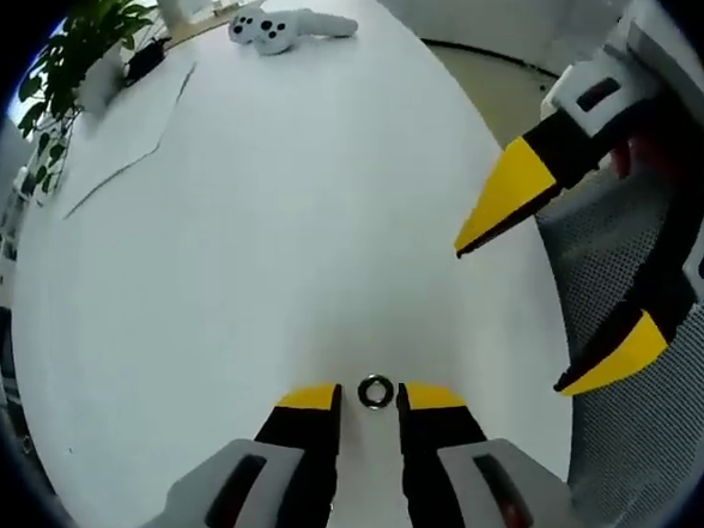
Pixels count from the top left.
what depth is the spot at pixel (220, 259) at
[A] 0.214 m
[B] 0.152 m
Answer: [B]
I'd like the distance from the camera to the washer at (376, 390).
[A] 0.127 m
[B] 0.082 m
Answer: [A]
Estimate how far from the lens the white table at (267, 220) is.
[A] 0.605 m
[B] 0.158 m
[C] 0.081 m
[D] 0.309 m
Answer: [B]
